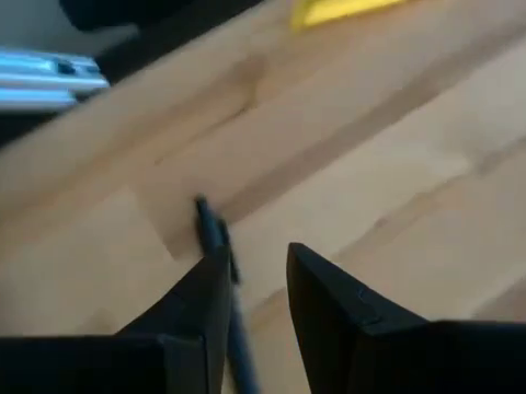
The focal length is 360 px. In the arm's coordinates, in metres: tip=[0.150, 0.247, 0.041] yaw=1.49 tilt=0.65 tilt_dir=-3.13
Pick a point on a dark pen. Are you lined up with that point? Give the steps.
Dark pen: at (216, 236)
Spot straight below the gripper: (254, 271)
Gap right in the image ≈ -0.016 m
Gap up in the image ≈ 0.015 m
Image right, in the arm's axes = (cos(yaw), sin(yaw)) = (cos(1.49), sin(1.49)) = (0.081, 0.997)
Image up, in the arm's axes = (-sin(yaw), cos(yaw)) = (-0.997, 0.081)
Move = gap right · image right + gap up · image up = -0.016 · (0.081, 0.997) + 0.015 · (-0.997, 0.081) = (-0.016, -0.015) m
Target = tip + move = (0.150, 0.247) + (-0.016, -0.015) = (0.134, 0.232) m
Length of the move = √((-0.016)² + (-0.015)²) = 0.022 m
Lined up (within 0.02 m)? 0.022 ≥ 0.02, so no
